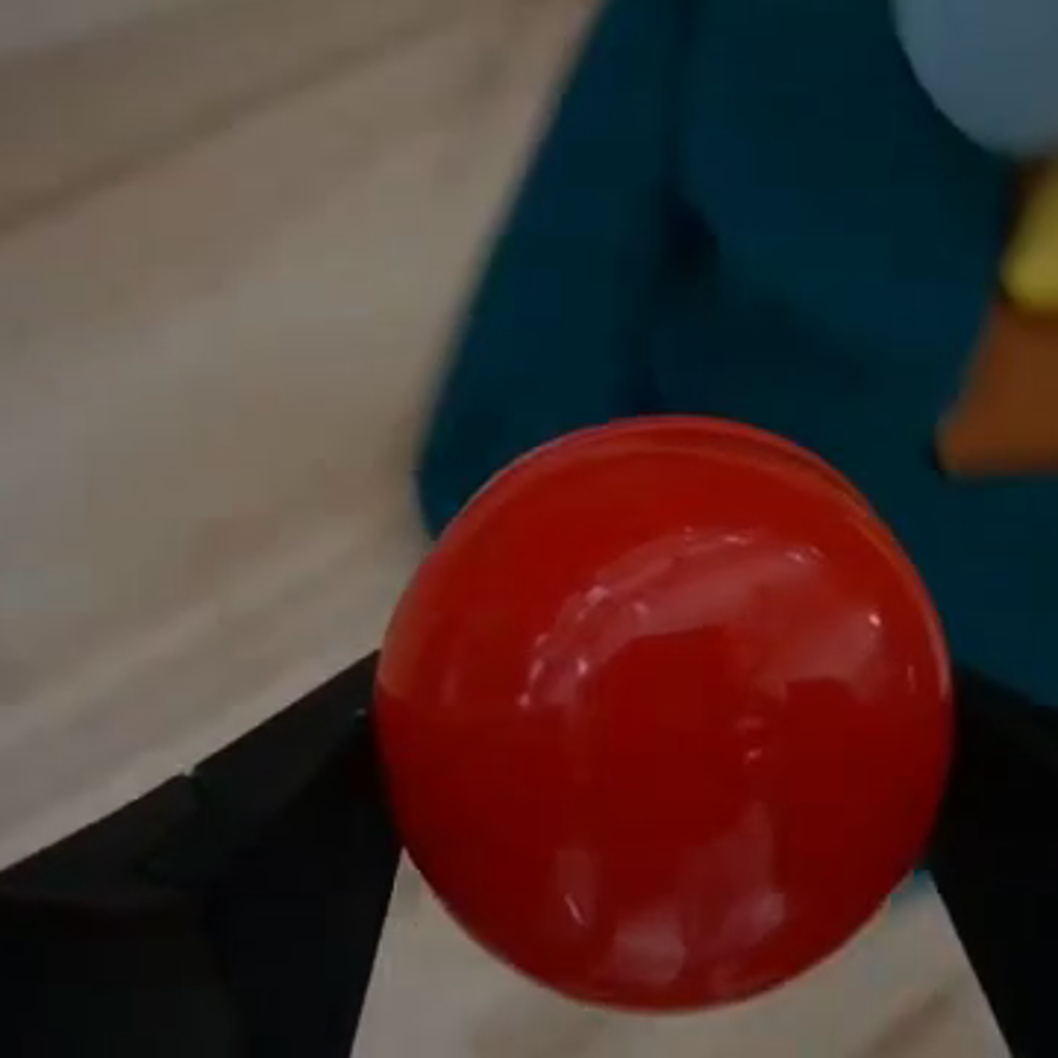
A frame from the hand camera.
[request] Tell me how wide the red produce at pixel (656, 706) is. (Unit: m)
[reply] ~0.051 meters
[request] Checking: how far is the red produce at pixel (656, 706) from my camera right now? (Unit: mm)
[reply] ~76 millimeters
